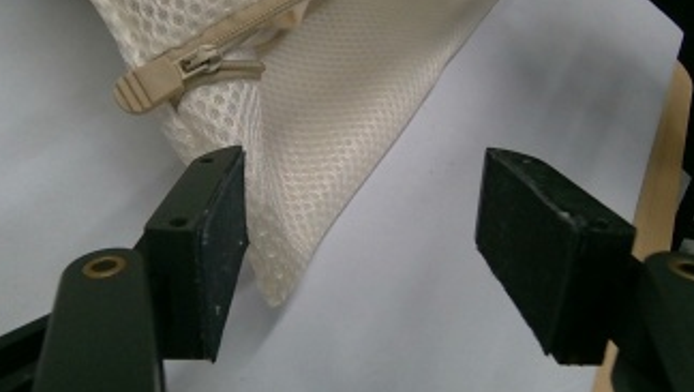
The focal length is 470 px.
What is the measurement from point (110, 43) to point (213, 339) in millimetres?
134

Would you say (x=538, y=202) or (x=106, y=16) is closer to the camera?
(x=538, y=202)

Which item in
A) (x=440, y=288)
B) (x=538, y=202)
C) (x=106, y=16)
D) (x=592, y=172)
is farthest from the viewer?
(x=592, y=172)

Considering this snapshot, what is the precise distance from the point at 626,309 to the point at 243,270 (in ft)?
0.362

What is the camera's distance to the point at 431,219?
0.194 meters

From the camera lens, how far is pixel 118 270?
0.217 ft

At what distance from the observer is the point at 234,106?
0.420 ft

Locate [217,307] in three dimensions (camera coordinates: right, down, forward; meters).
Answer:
(-0.022, 0.019, 0.079)

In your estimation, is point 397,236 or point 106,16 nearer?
point 106,16

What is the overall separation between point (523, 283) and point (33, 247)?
0.422 feet

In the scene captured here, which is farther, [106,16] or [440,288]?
[440,288]

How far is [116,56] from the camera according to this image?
0.531ft

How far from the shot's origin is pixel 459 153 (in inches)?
8.50

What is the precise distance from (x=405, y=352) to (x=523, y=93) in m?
0.160

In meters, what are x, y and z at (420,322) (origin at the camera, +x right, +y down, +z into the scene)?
(0.026, 0.046, 0.173)

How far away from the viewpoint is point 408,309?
17.2 cm

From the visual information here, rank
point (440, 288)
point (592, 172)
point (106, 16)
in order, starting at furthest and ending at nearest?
point (592, 172) > point (440, 288) > point (106, 16)

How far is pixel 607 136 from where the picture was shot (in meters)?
0.271

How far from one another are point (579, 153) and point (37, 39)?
0.830 feet

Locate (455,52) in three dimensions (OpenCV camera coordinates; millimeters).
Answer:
(55, -74, 239)

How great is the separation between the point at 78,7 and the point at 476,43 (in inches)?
7.58

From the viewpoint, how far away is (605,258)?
0.244 ft

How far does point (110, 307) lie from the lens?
0.059 metres
